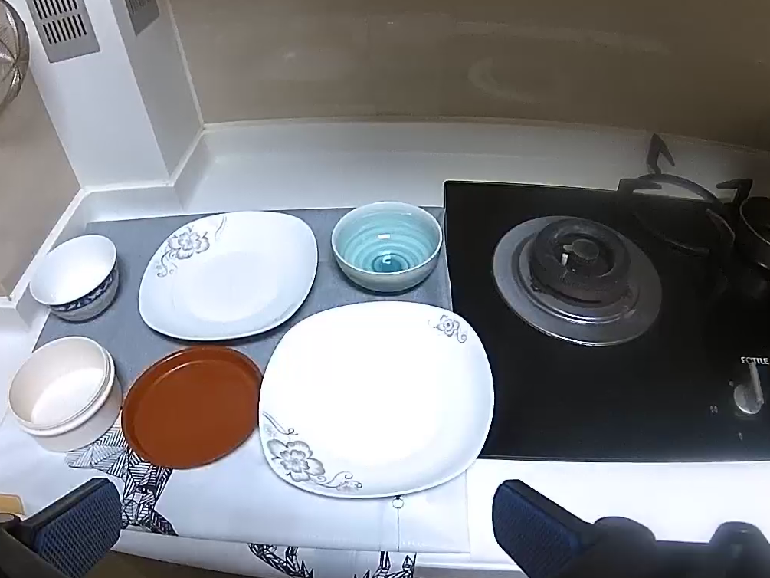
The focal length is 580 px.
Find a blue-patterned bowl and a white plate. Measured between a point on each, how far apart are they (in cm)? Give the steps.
Blue-patterned bowl: at (387, 244), depth ≈ 66.0 cm
White plate: at (378, 396), depth ≈ 54.7 cm
Gap across the image ≈ 17.0 cm
Depth gap = 66.0 - 54.7 = 11.3 cm
Distance = √(gap across the image² + depth gap²) = √(17.0² + 11.3²) = 20.4 cm
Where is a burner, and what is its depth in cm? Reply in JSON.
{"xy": [575, 279], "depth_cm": 55.9}
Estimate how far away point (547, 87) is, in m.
0.688
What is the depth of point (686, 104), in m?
0.646
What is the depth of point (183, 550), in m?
0.476
